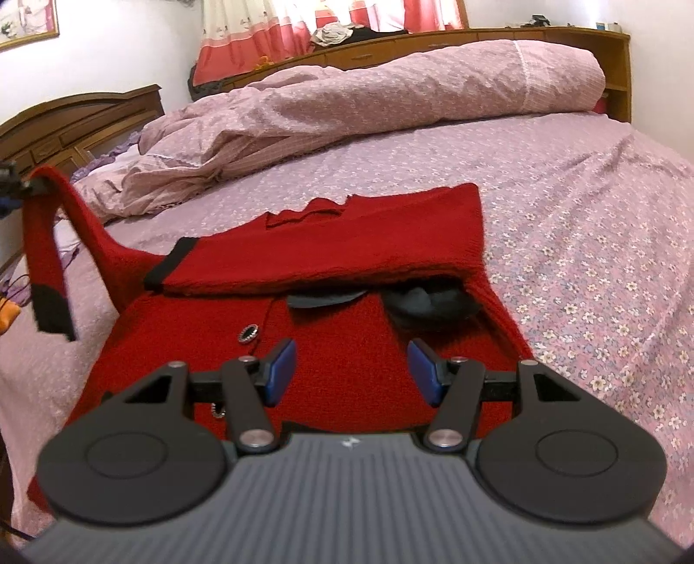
Measured from the camera, the farther of the shiny button at [248, 334] and the surface at [395, 89] is the surface at [395, 89].
Measured from the camera, the farther of the surface at [422, 80] and the red knit cardigan at [347, 269] is the surface at [422, 80].
Measured from the camera, the farther of the surface at [308, 516] and the surface at [211, 71] is the surface at [211, 71].
Measured from the camera, the farther of the surface at [314, 53] and the flowered bedsheet at [586, 243] is the surface at [314, 53].
Measured from the camera, the farther of the surface at [558, 130] and the surface at [83, 305] is the surface at [558, 130].
